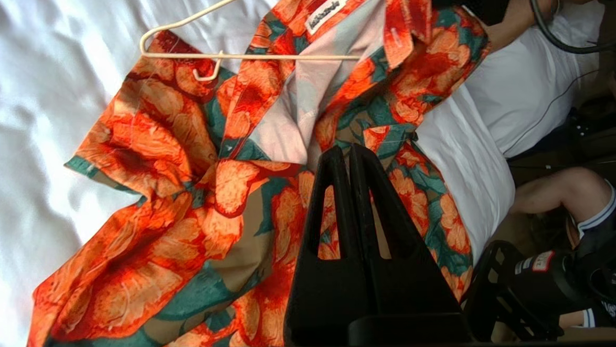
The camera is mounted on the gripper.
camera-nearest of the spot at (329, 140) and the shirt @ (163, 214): shirt @ (163, 214)
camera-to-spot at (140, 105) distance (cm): 27.2
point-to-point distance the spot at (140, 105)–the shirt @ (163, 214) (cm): 9.4
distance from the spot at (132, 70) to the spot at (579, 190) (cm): 148.3
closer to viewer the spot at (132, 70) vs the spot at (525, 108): spot at (132, 70)
